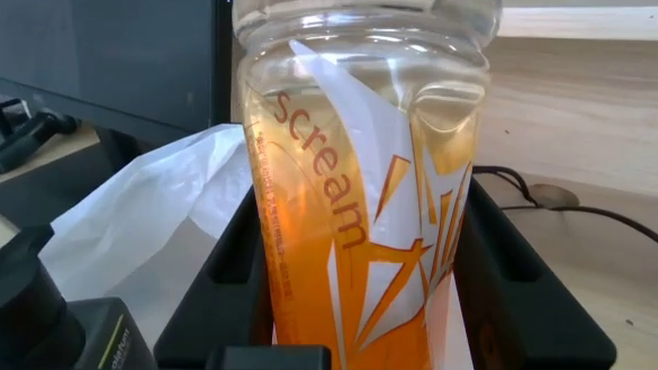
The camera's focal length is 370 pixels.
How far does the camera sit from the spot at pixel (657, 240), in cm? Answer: About 31.3 cm.
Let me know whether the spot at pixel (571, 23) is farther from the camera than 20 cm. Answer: yes
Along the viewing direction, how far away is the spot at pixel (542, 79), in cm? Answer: About 37.4 cm from the camera.
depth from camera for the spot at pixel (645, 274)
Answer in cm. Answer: Looks like 28.6 cm.
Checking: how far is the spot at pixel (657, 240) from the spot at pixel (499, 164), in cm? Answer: 16.4 cm or so.
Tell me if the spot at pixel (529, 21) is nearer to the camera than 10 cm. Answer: no
